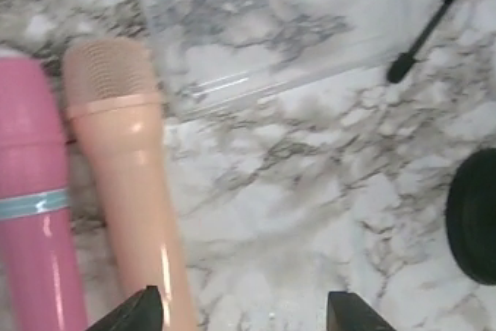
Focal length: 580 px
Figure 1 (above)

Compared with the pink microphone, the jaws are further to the right in the image.
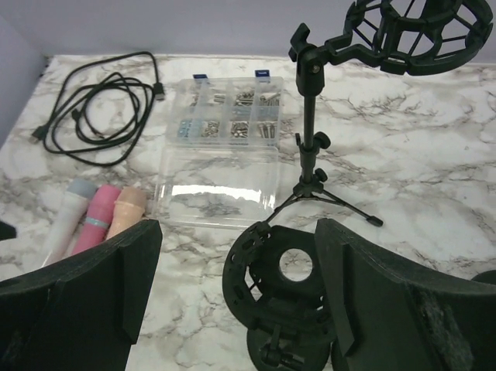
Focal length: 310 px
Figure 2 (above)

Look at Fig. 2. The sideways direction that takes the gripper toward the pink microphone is left.
